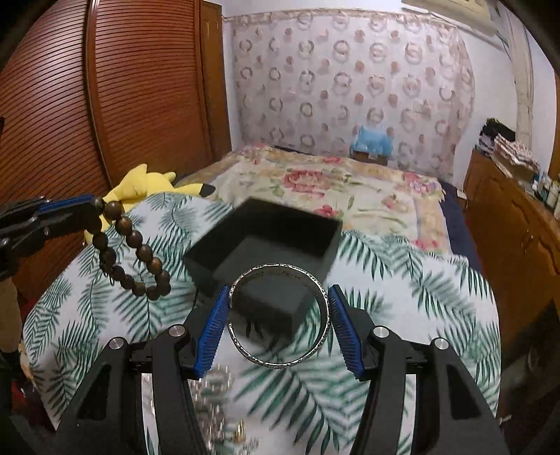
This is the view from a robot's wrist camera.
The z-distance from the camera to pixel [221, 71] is 168 cm.
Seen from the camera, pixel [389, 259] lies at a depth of 26 cm.
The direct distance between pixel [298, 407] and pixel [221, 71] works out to 247 cm.
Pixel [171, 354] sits 6 cm from the camera.
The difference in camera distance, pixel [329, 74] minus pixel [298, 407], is 132 cm.
